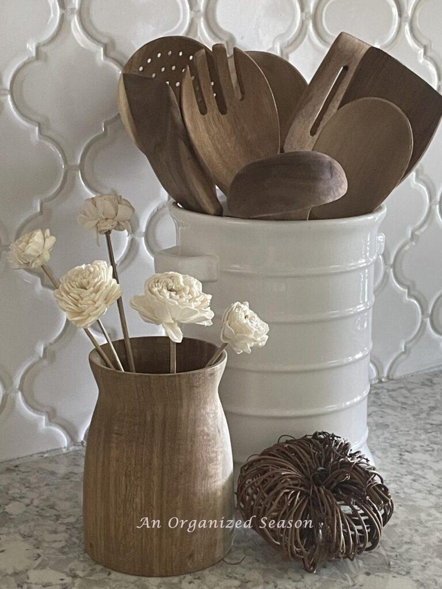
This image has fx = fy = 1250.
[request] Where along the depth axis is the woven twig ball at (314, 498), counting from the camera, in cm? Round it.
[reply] 83 cm or so.
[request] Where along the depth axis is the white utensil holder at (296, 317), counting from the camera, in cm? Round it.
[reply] 88 cm or so.
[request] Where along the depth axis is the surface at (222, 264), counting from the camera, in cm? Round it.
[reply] 88 cm or so.
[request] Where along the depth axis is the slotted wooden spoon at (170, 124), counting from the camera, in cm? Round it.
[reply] 87 cm or so.
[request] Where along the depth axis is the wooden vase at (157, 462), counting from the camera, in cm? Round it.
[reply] 81 cm or so.
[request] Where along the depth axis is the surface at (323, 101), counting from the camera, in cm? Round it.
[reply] 91 cm or so.
